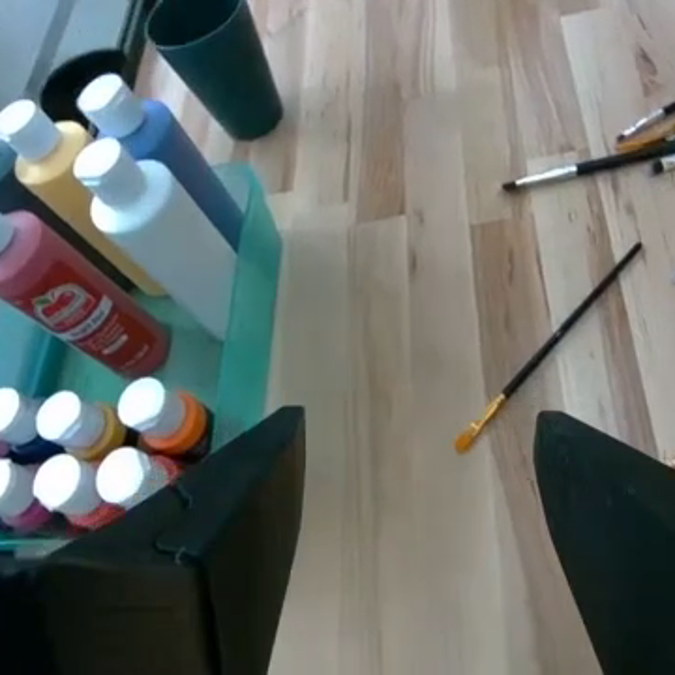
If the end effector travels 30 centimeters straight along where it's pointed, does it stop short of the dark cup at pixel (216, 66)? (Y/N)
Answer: Y.
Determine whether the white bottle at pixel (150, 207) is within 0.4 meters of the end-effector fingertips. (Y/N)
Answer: Y.
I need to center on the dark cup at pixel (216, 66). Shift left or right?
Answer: Left.
